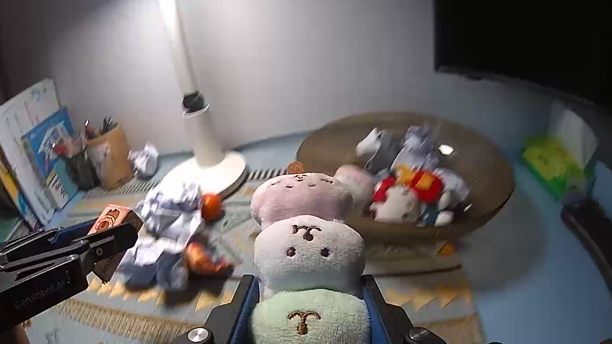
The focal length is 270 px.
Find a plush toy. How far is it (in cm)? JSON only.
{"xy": [300, 253], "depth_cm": 10.7}
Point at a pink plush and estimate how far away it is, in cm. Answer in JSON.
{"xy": [319, 195], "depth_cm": 13.5}
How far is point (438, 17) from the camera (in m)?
0.251
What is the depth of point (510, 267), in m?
0.238
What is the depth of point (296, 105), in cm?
45.5
